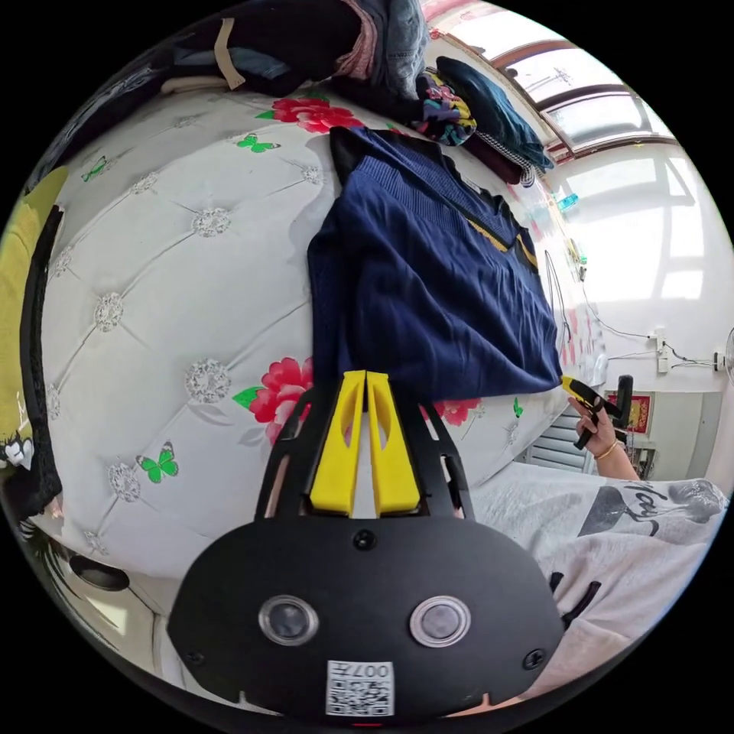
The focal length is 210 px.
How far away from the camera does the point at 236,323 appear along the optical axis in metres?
0.147

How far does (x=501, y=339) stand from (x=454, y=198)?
253mm

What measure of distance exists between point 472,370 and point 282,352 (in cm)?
19.7

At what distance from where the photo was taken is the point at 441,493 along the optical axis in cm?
6.2

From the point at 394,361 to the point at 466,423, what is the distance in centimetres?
14.2

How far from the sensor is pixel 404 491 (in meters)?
0.063

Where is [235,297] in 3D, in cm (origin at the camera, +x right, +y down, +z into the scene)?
(-10.6, -5.9, 14.6)

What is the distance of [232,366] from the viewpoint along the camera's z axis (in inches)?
5.70

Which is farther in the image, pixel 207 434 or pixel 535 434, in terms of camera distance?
pixel 535 434

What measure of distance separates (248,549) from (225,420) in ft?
0.417

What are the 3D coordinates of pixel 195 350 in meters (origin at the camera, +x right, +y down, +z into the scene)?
(-0.132, -0.016, 0.131)

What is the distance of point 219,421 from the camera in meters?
0.137

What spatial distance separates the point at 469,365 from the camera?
223mm

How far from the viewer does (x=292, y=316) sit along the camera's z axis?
0.550ft

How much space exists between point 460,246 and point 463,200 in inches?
5.38

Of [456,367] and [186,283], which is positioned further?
[456,367]

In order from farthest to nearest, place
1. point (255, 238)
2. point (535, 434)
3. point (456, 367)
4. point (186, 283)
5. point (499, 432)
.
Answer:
1. point (535, 434)
2. point (499, 432)
3. point (456, 367)
4. point (255, 238)
5. point (186, 283)

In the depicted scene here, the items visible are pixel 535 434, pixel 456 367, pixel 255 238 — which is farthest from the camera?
pixel 535 434

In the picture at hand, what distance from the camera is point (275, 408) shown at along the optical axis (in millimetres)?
159

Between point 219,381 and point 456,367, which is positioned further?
point 456,367

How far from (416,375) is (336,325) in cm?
8.5

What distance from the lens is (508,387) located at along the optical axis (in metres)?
0.268

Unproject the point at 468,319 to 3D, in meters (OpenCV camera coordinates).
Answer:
(0.128, -0.068, 0.256)
